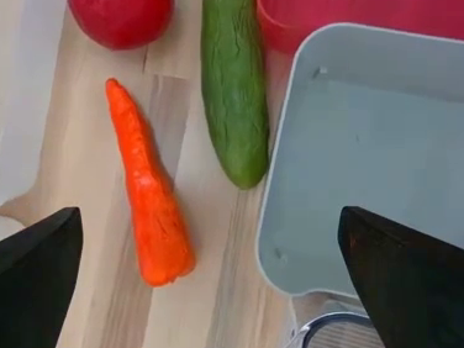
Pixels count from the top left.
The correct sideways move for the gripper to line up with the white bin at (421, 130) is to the right.
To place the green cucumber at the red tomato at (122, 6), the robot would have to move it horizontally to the left in the image.
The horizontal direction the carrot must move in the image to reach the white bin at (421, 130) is right.
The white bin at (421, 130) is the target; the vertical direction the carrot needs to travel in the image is up.
